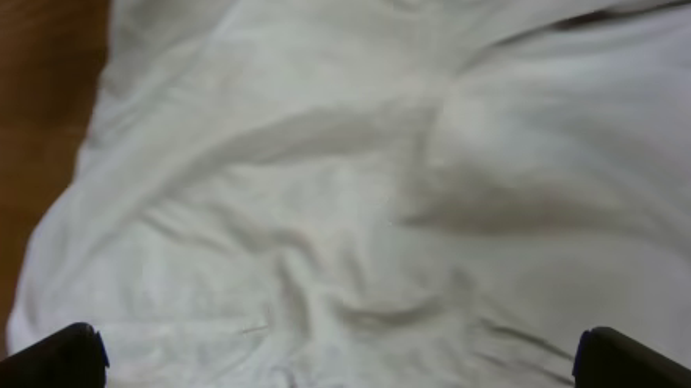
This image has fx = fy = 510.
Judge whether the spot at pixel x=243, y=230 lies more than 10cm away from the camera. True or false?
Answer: true
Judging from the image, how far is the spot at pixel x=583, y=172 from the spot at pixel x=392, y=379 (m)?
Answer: 0.171
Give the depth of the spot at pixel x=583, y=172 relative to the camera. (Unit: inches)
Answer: 11.2
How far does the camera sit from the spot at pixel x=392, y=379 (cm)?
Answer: 32.8
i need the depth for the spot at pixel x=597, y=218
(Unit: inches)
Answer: 11.2
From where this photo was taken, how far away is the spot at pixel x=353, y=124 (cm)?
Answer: 30.9
